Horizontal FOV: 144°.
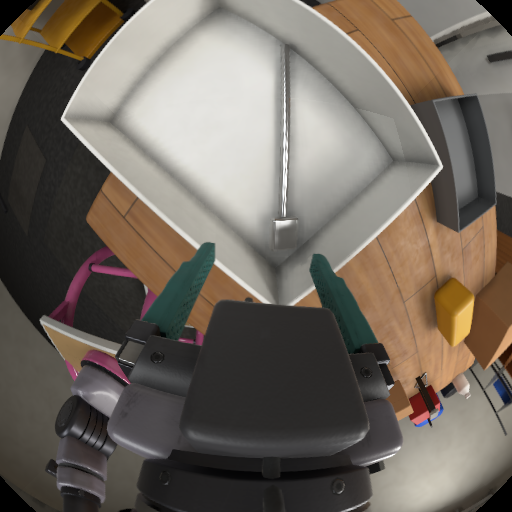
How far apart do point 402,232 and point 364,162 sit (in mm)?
188

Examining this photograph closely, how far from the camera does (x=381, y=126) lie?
24.4cm

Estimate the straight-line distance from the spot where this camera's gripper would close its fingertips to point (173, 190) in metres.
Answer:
0.216

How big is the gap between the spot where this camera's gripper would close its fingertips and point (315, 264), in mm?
43

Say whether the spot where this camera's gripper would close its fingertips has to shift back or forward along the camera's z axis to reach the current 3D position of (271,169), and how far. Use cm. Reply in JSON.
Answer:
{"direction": "forward", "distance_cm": 15.4}

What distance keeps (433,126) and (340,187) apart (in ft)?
0.796

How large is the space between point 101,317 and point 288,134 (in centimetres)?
243.3

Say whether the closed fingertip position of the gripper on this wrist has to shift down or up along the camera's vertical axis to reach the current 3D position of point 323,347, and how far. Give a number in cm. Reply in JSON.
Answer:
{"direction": "down", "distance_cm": 1.8}

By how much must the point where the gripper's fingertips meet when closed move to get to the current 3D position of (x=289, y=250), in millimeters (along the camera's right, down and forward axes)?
(58, -11, 218)

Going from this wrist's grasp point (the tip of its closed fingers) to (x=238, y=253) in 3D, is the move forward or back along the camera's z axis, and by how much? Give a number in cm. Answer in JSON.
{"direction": "forward", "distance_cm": 15.2}

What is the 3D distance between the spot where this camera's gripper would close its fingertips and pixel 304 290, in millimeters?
132

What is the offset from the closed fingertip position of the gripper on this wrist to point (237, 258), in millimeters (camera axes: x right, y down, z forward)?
(-34, 3, 136)

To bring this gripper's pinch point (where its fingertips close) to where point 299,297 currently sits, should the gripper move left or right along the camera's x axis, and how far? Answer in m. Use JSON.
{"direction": "right", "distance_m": 0.055}

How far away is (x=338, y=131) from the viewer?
286mm

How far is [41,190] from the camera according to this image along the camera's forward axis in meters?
1.103

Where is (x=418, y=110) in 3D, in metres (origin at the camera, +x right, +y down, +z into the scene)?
(0.316, -0.283, 0.230)

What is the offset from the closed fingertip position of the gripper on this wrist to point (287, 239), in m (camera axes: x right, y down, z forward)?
(0.049, -0.030, 0.183)

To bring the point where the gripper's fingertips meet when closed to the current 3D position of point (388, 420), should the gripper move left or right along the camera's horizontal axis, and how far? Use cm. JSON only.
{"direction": "right", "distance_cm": 3.1}

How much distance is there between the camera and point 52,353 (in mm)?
2265

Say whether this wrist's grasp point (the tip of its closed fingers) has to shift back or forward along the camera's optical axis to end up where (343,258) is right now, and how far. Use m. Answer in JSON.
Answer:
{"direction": "forward", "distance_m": 0.085}
